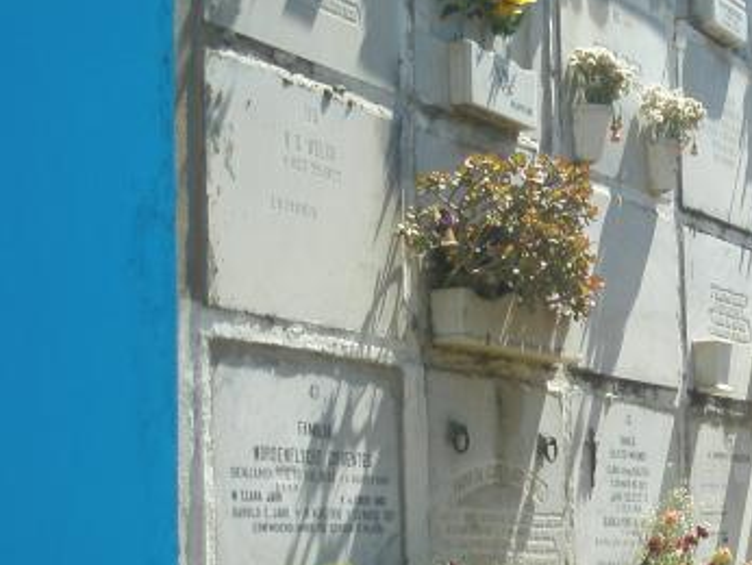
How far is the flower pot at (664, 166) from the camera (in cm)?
819.5
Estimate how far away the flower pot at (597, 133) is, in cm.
757.8
